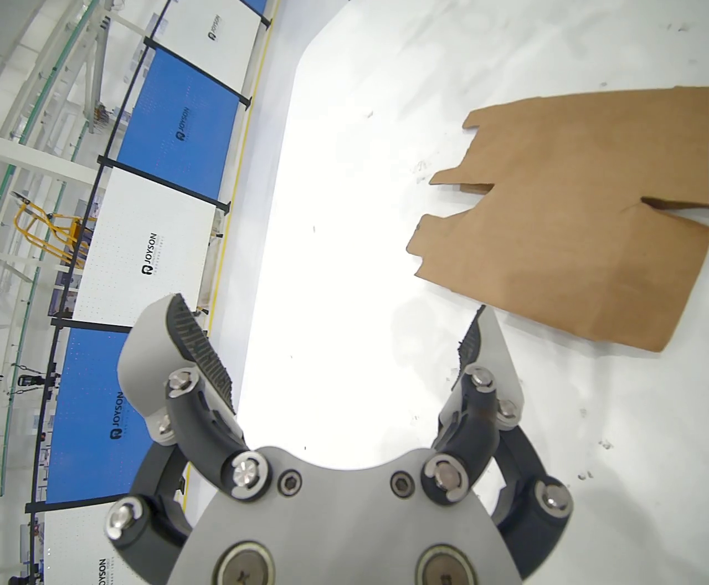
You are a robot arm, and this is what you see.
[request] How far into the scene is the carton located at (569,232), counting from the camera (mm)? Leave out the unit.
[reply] 146
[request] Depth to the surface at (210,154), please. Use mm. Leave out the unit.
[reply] 2749
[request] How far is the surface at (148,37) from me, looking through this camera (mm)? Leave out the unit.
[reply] 2349
